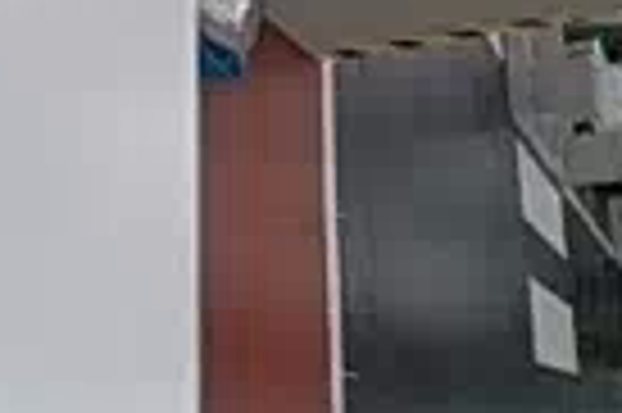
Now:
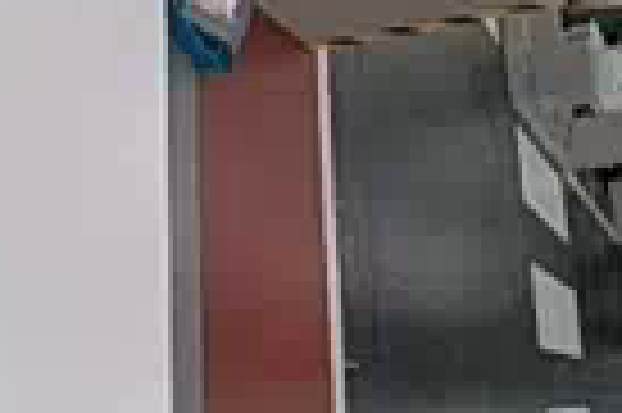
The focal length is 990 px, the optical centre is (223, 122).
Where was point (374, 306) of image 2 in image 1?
[374, 316]
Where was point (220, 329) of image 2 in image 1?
[221, 335]
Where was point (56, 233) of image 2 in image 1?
[93, 236]
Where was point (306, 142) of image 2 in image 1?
[310, 152]
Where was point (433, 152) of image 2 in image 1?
[435, 164]
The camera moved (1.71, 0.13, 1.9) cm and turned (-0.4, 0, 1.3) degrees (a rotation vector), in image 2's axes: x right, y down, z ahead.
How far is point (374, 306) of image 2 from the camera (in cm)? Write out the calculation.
In image 1: (374, 316)
Lens distortion: small
Without the rotation = (374, 316) rotated by (0.4, 0, -1.3) degrees = (378, 305)
Parallax in x = 378 − 374 = 4 px, too small to triangulate
Depth ≈ 350.0 cm
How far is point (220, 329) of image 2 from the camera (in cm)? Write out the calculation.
In image 1: (221, 335)
Lens distortion: small
Without the rotation = (221, 335) rotated by (0.4, 0, -1.3) degrees = (226, 328)
Parallax in x = 226 − 220 = 6 px, too small to triangulate
Depth ≈ 239.2 cm
